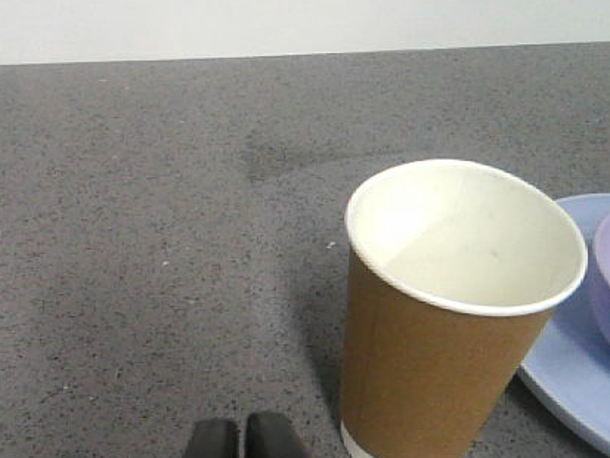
Question: Please tell me the depth of the cup as seen from the camera. Report lengths in cm. Answer in JSON.
Answer: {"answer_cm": 31.9}

Question: how long the cup is (cm)? Answer in JSON.
Answer: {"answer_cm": 13.0}

Question: Tell me the width of the cup in the real world. Report lengths in cm. Answer in JSON.
Answer: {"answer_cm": 7.4}

